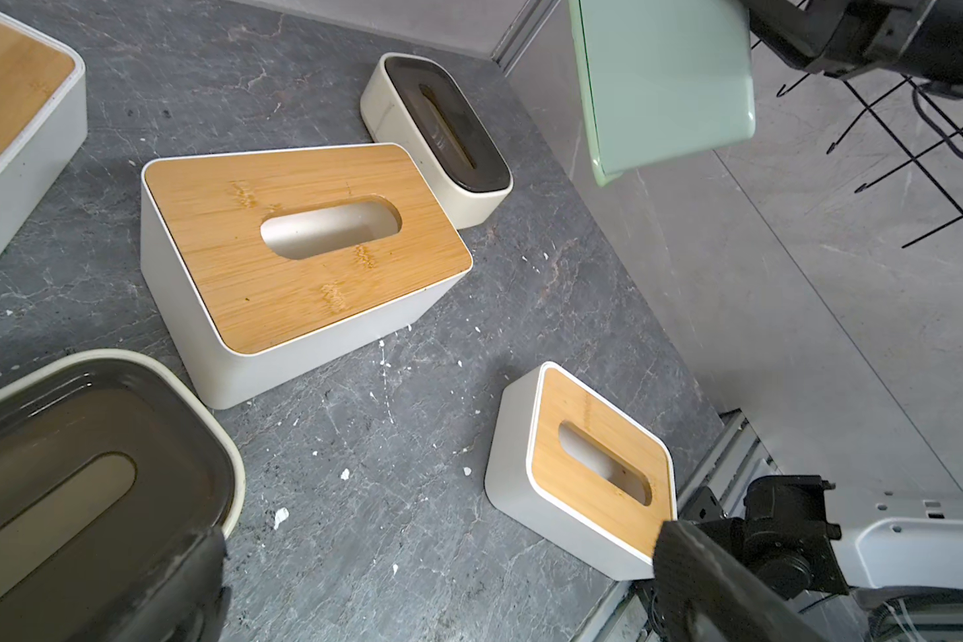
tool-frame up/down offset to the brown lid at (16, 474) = Down by 0.061 metres
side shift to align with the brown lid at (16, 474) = Left by 0.186 metres
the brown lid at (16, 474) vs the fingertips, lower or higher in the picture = Higher
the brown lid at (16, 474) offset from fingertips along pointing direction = 0.079 metres
